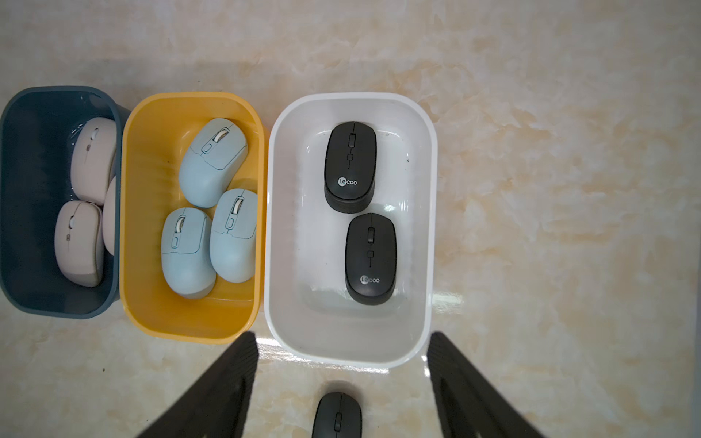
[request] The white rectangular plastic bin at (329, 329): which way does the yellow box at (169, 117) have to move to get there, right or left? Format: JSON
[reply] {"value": "right"}
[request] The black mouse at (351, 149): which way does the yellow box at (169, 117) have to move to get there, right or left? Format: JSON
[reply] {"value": "right"}
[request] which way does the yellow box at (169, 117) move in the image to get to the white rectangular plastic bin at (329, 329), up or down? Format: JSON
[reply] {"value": "down"}
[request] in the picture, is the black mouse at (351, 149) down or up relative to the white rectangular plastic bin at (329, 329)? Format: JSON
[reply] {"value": "up"}
